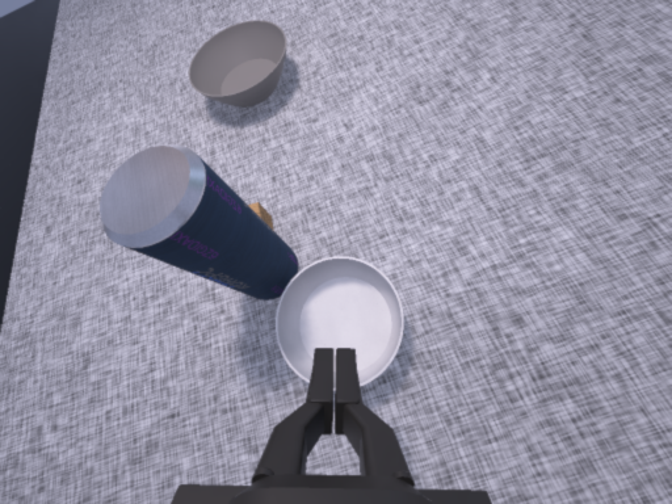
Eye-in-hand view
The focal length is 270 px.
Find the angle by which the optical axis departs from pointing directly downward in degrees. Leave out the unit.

23

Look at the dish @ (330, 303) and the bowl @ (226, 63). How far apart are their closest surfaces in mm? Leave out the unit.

203

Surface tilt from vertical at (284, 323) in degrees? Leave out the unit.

8

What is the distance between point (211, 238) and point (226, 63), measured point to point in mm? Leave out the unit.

317

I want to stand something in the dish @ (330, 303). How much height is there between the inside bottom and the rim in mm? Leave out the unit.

29

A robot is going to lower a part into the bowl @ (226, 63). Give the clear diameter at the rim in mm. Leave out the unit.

114

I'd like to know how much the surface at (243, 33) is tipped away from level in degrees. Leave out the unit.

61

